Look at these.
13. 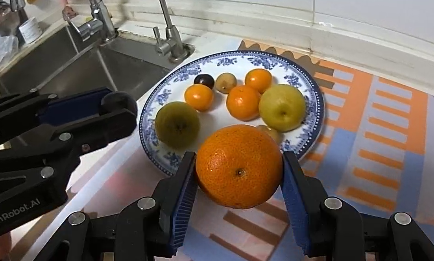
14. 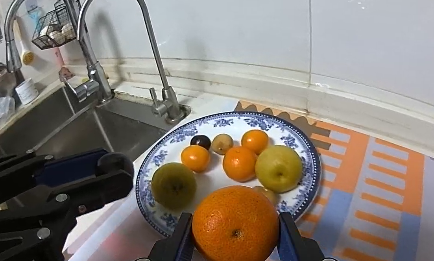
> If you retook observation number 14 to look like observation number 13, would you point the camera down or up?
down
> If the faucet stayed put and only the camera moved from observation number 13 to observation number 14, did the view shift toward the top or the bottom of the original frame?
the top
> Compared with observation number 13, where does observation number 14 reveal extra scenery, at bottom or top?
top
